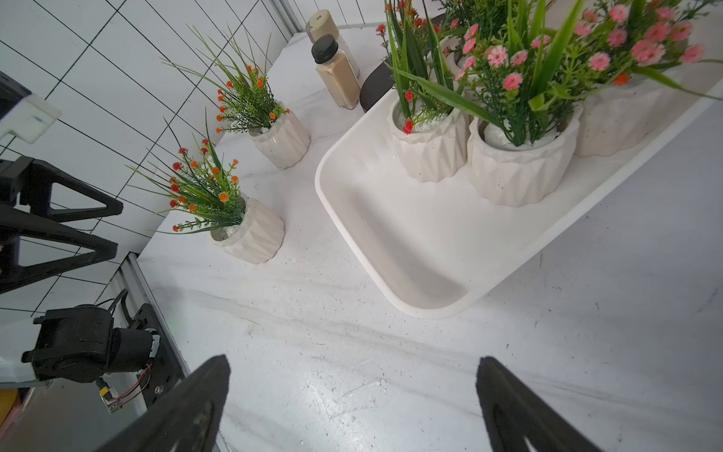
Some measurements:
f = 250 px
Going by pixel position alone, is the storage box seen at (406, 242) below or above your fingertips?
above
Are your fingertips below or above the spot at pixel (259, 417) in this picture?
above
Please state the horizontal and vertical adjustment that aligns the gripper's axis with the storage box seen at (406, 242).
2.7 inches to the right / 2.9 inches down
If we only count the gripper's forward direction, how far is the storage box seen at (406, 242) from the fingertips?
8.6 inches
